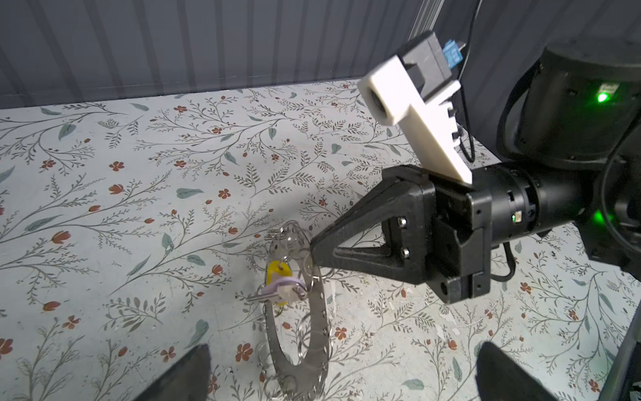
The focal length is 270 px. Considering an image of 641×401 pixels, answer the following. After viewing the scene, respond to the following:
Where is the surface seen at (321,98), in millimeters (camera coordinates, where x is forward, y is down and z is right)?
(607, -212, 6)

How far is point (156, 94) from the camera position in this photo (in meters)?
0.519

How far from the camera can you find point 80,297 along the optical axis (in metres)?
0.285

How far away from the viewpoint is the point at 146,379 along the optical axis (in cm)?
25.3

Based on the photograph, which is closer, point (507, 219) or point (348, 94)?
point (507, 219)

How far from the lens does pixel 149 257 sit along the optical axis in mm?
322

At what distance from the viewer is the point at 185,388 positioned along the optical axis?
0.082 meters

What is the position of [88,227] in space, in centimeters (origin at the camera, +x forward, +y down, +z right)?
(33.1, 2.9, -26.4)

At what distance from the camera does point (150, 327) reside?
27.9cm

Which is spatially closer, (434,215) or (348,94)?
(434,215)

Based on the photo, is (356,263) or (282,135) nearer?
(356,263)

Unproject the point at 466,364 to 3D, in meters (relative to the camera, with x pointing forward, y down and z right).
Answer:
(0.308, 0.186, 0.178)

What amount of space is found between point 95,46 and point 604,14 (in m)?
0.848

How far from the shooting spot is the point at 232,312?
30.1cm

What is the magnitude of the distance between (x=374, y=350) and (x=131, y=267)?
0.283 metres

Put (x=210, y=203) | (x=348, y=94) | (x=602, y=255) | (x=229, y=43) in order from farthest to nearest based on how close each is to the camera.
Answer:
(x=348, y=94) → (x=229, y=43) → (x=210, y=203) → (x=602, y=255)

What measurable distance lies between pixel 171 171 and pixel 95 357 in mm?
224

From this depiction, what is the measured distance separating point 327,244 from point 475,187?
9.8 cm

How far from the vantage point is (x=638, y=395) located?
30.4 centimetres

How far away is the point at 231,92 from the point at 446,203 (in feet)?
1.644

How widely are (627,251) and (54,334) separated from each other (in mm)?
457

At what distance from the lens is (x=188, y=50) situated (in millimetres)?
500

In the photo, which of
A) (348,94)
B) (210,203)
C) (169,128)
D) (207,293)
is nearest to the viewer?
(207,293)
